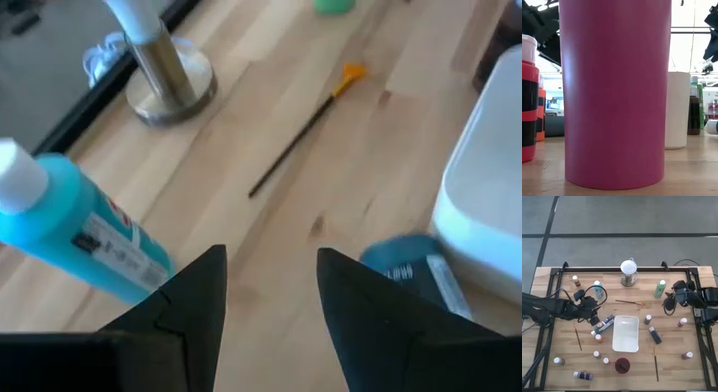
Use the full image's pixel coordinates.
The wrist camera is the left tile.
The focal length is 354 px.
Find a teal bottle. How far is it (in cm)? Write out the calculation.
Pixel: (69, 223)
Endpoints: (31, 254), (96, 186)
Span in the image = √((96 − 31)² + (254 − 186)²) = 94 px
Actual span ≈ 4.5 cm
Distance = focal length × actual span / span in the image = 354 × 4.5 / 94 = 16.9 cm
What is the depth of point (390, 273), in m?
0.203
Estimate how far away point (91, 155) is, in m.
0.368
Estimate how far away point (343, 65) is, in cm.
35.5
